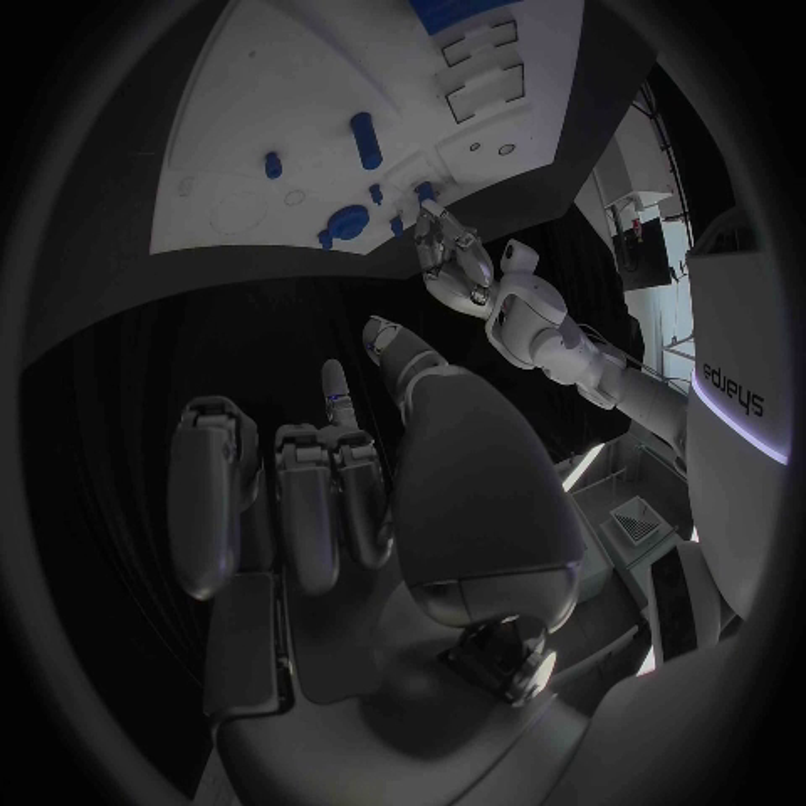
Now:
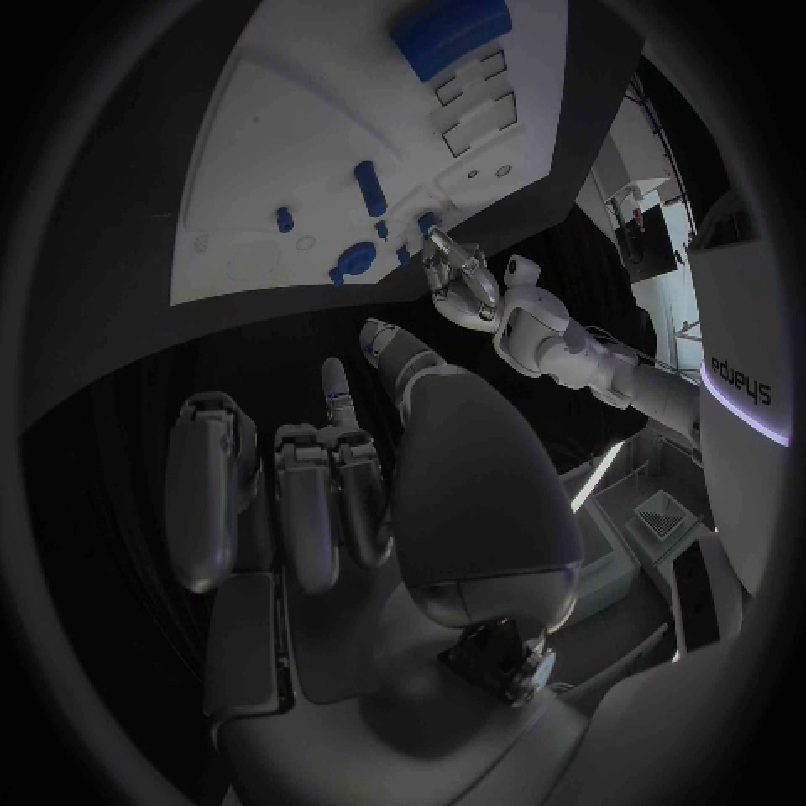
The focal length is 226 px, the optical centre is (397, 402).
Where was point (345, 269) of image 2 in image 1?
[334, 232]
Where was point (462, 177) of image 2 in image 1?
[463, 148]
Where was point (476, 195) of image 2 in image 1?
[476, 172]
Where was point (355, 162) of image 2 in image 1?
[352, 112]
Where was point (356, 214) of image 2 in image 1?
[350, 171]
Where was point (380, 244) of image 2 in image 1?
[373, 209]
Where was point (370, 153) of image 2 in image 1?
[368, 105]
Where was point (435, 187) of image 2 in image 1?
[435, 155]
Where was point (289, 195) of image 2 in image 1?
[280, 140]
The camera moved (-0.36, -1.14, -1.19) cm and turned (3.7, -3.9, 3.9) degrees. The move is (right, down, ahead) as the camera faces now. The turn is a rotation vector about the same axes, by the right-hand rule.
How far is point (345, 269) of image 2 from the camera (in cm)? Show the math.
Match in image 1: (334, 232)
Lens distortion: too large to triangulate
Depth by eye ≈ 31.1 cm
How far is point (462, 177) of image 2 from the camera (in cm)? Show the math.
Match in image 1: (463, 148)
Lens distortion: too large to triangulate
Depth by eye ≈ 21.3 cm
